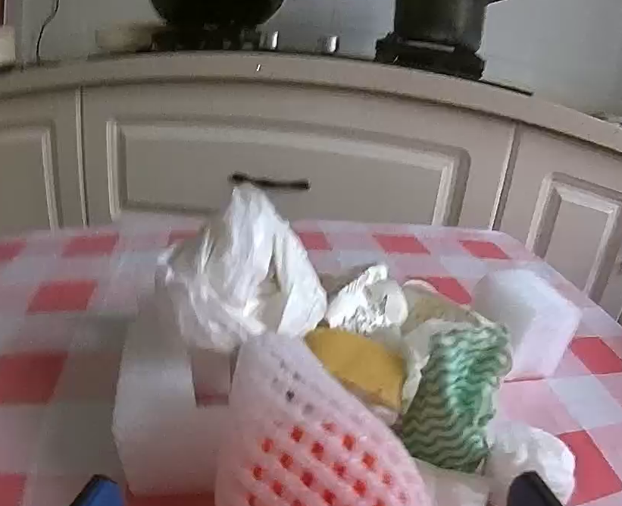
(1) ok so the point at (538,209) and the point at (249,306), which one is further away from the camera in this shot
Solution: the point at (538,209)
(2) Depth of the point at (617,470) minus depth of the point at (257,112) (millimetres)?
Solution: -491mm
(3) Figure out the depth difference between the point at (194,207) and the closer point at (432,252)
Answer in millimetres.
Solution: 284mm
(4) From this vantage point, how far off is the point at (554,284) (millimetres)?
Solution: 484mm
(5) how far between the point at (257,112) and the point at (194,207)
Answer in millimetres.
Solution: 203mm
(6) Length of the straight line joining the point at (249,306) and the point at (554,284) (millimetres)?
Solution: 417mm
